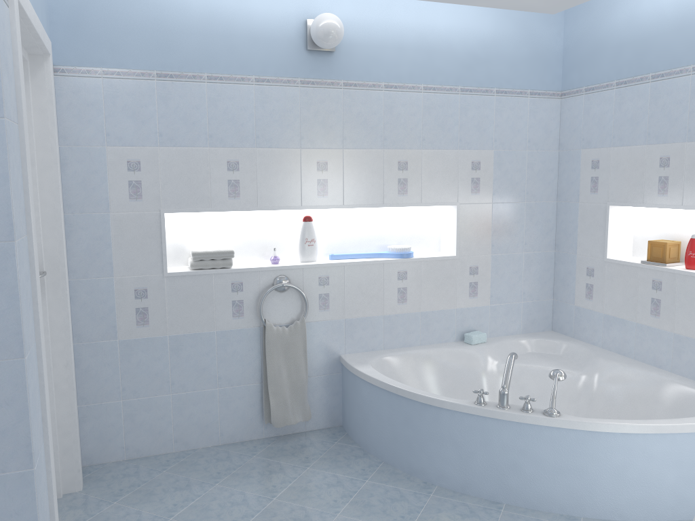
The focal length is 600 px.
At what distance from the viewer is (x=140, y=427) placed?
3256 mm

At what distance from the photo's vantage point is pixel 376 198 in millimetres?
3567

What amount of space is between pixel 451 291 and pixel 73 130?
7.68 ft

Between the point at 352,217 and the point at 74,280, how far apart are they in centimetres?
162

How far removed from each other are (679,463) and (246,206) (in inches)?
95.1

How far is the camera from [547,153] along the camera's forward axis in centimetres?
395

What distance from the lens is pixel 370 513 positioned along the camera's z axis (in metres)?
2.71

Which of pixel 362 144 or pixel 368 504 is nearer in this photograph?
pixel 368 504

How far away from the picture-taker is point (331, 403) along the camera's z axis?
11.9ft

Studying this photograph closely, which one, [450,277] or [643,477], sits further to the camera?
[450,277]

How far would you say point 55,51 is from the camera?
2.89m

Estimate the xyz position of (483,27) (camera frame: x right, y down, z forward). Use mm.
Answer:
(830, -1422, 3671)

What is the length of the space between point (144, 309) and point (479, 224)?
2083 millimetres

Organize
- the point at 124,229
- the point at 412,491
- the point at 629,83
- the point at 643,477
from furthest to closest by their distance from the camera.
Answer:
the point at 629,83, the point at 124,229, the point at 412,491, the point at 643,477

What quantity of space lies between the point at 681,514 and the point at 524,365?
3.97ft

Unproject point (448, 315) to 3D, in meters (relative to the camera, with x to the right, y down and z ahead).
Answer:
(0.64, 0.35, 3.84)

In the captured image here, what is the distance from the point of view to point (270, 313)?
343 cm

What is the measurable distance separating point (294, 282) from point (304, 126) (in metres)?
0.88

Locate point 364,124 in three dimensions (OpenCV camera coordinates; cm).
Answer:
(10, -79, 348)

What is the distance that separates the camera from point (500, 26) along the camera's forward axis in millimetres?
3712

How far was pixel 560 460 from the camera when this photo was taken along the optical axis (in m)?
2.66

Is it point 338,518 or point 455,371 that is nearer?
point 338,518

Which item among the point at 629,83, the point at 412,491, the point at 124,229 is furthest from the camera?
the point at 629,83
